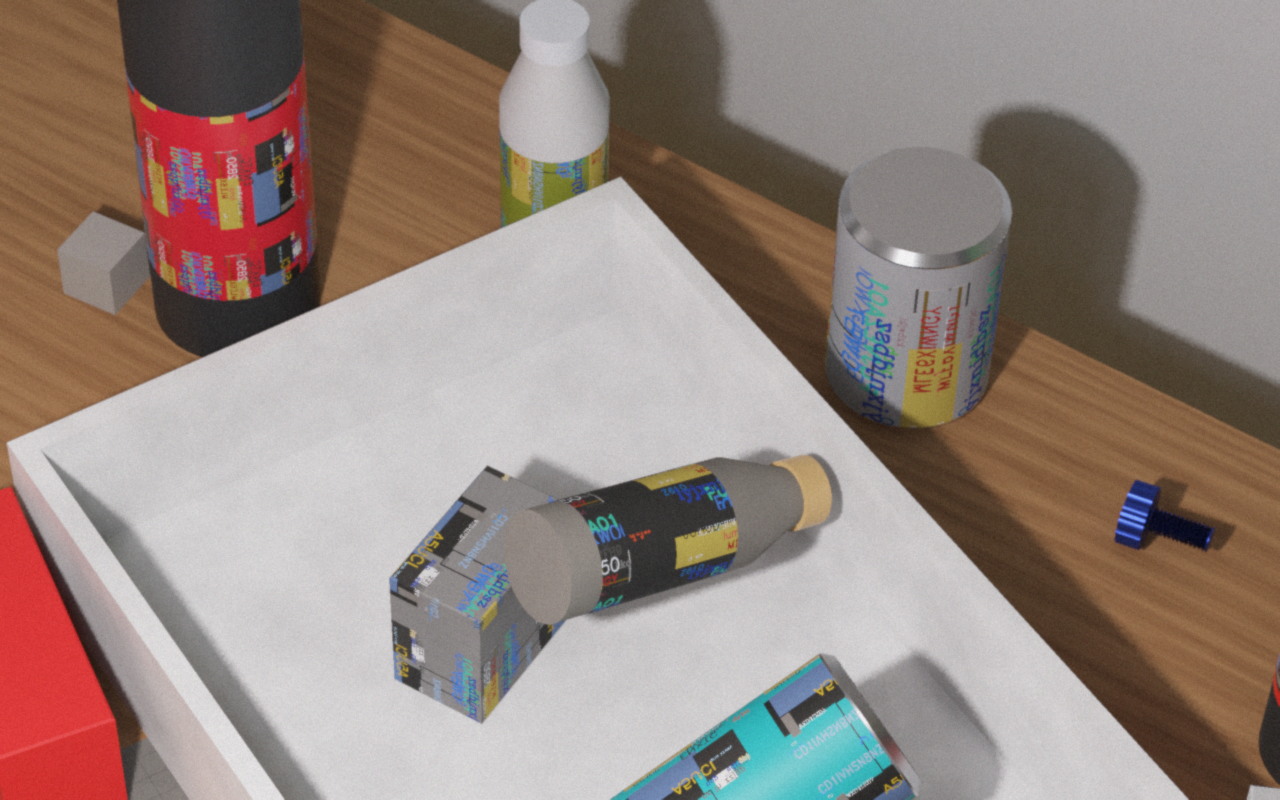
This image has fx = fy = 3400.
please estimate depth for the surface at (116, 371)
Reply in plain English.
I'd estimate 1.5 m.
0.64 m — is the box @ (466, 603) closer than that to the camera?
nope
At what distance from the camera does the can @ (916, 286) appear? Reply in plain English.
1.4 m from the camera.
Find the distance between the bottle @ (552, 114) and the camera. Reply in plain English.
Approximately 1.5 m.
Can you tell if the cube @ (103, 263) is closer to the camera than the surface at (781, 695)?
nope
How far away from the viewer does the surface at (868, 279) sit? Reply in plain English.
Somewhere near 1.5 m.
